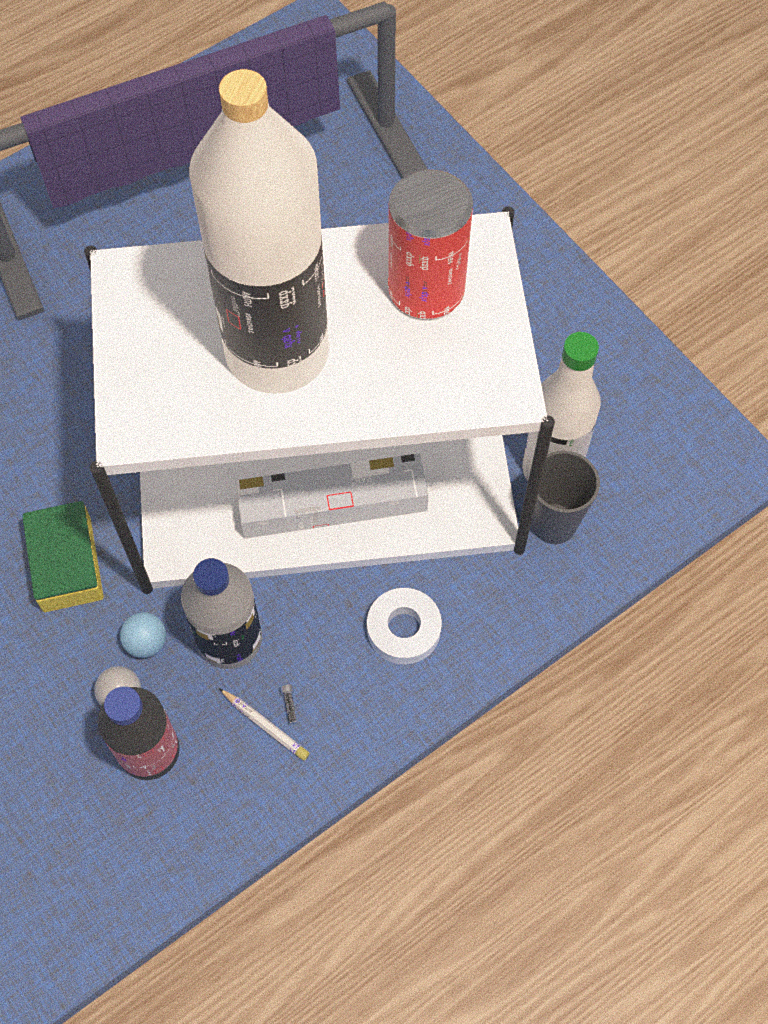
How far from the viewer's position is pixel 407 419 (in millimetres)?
1125

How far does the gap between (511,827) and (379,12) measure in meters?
1.195

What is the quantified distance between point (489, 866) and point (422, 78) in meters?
1.520

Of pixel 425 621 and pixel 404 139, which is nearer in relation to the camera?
pixel 425 621

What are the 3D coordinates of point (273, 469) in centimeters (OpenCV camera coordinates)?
(-11.1, -4.3, 138.2)

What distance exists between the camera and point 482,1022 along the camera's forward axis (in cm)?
193.8

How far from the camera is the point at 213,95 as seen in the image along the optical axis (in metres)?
1.405

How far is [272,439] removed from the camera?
111.7 centimetres

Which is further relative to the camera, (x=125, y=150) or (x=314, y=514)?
(x=125, y=150)

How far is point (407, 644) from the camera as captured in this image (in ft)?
4.261

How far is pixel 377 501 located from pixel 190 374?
0.857 feet

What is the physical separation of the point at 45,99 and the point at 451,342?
178.4 cm

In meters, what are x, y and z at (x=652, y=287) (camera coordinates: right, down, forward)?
(0.484, -0.405, 2.469)

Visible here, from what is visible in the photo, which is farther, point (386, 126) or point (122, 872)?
point (386, 126)

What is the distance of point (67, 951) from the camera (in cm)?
119.8

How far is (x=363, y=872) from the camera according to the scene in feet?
6.649

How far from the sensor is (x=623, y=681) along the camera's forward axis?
215.3cm
